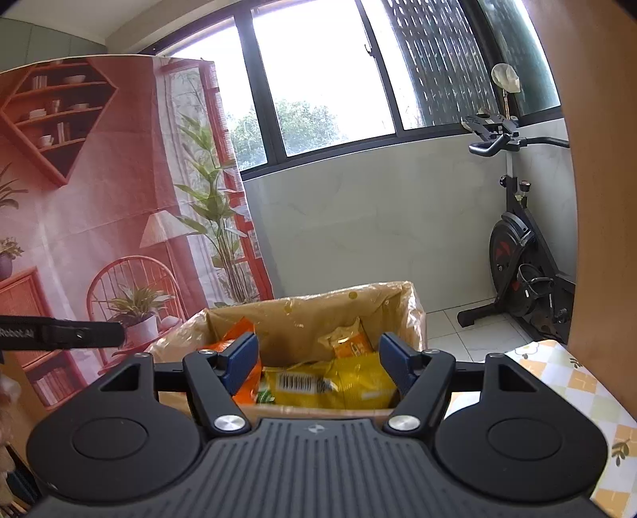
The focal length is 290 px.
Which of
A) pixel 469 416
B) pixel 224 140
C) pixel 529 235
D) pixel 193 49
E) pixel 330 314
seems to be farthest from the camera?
pixel 193 49

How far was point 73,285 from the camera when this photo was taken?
77.0 centimetres

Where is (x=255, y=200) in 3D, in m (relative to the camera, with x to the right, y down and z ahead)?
(-0.335, -0.354, 1.612)

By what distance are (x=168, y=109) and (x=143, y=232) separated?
0.572 metres

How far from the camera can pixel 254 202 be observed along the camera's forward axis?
161.4cm

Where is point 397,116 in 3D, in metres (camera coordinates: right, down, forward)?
(0.481, -0.866, 1.560)

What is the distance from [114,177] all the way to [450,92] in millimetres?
1872

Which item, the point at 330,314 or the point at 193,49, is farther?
the point at 193,49

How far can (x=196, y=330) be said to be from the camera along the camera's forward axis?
37.8 centimetres

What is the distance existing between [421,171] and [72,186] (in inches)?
63.74

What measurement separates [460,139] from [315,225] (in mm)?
950

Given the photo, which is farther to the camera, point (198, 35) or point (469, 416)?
point (198, 35)

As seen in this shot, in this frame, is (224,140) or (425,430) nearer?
(425,430)

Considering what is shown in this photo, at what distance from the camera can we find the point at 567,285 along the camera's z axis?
75.7 cm

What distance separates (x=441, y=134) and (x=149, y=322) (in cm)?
175.1

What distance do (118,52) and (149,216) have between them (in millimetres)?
1670

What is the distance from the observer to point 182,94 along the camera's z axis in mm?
1135

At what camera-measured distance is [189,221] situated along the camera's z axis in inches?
46.88

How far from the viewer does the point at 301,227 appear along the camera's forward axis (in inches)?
63.19

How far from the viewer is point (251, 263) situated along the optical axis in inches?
57.93

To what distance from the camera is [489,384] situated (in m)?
0.066

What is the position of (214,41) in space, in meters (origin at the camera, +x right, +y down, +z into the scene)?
(-0.703, -1.547, 1.553)

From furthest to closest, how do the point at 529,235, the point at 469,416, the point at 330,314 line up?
the point at 529,235, the point at 330,314, the point at 469,416
